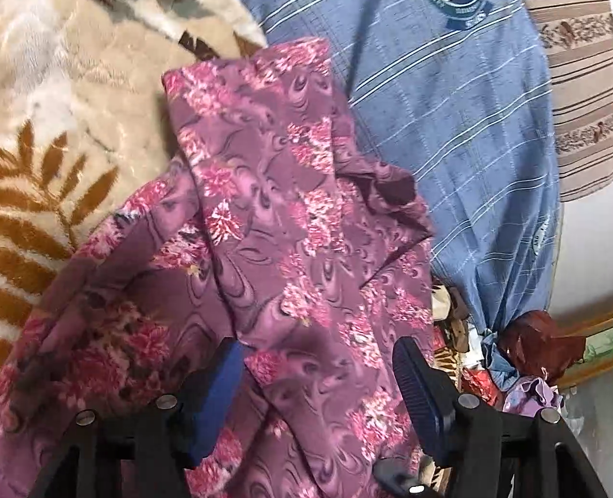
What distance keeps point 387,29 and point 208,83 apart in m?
0.267

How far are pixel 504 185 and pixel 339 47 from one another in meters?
0.395

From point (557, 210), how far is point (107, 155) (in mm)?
847

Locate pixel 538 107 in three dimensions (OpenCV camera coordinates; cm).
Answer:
(40.2, -25.8, 36.4)

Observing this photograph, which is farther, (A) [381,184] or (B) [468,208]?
(B) [468,208]

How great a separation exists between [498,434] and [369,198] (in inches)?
13.21

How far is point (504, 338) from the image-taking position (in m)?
0.758

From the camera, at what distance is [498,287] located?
2.068 ft

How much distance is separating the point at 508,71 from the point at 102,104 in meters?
0.519

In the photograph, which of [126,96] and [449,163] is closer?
[126,96]

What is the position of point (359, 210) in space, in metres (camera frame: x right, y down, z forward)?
(0.064, -0.047, 0.356)

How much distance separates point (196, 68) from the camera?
0.159 metres

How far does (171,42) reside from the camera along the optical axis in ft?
0.540

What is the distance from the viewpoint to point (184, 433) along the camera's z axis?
0.066m

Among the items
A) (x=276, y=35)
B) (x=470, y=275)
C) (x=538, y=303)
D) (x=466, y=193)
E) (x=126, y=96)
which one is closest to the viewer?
(x=126, y=96)

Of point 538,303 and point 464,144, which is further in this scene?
point 538,303

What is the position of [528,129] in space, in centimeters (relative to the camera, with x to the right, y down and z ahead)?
(39.0, -22.1, 39.4)

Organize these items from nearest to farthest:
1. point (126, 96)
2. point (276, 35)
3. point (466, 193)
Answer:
point (126, 96) → point (276, 35) → point (466, 193)

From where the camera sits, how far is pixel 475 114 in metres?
0.379

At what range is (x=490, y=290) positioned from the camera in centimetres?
64.4

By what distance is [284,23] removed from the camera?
27.4 cm

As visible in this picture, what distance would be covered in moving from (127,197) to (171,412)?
103 millimetres

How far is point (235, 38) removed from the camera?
0.232 meters
